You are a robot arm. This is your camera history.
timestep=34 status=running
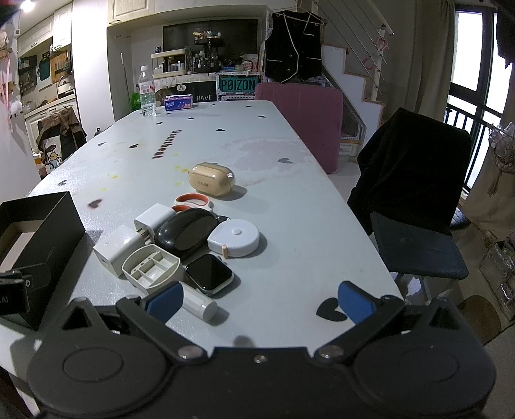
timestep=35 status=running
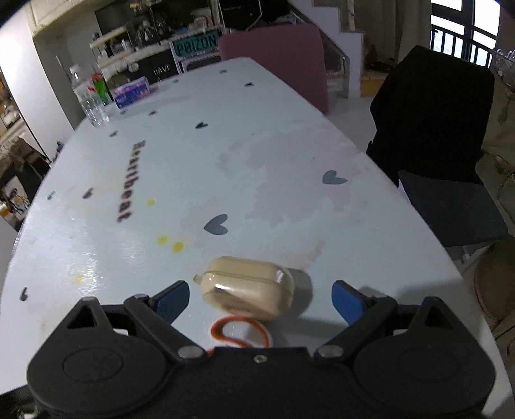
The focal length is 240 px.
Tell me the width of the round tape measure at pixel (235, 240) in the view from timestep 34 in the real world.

I'd say 56 mm.

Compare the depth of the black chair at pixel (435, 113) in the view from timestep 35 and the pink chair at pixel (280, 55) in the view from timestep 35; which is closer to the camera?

The black chair is nearer the lens.

